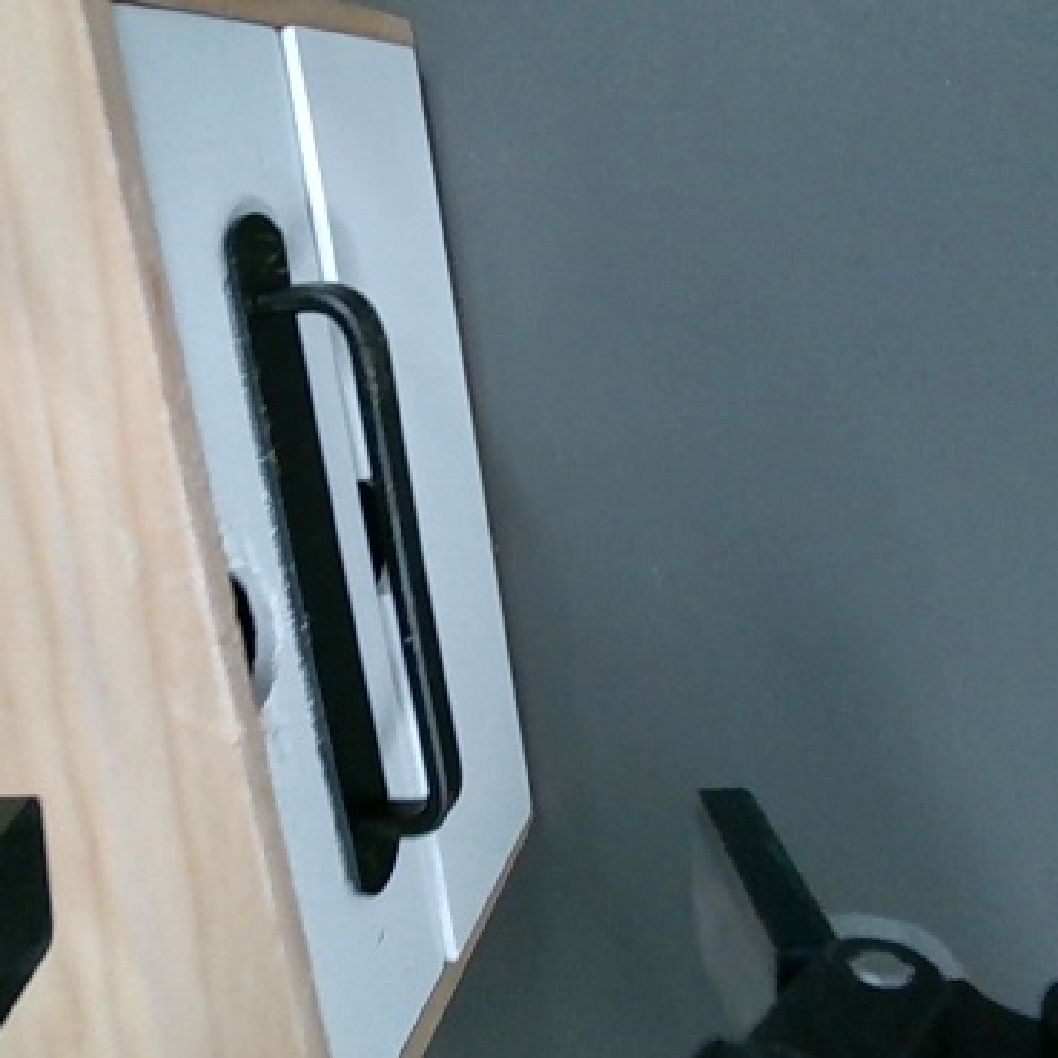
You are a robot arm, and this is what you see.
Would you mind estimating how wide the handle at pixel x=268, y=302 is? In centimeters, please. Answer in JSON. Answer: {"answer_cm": 3.7}
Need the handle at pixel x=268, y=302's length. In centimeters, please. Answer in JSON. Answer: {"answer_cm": 16.8}
